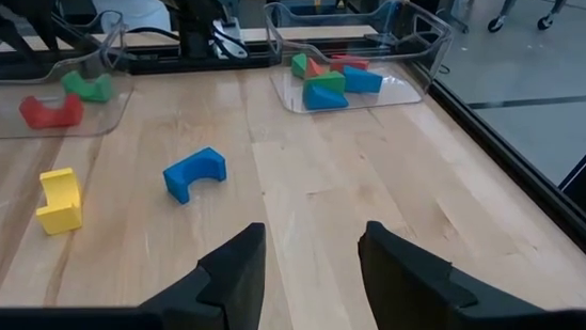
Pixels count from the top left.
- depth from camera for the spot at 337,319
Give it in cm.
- It's 27.7 centimeters away.
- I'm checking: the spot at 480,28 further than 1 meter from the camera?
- yes
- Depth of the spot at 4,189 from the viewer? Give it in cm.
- Close to 36.1 centimeters.
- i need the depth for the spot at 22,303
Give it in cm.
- 26.9 centimeters.
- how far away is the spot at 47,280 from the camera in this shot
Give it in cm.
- Close to 28.6 centimeters.
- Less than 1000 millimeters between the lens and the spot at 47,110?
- yes
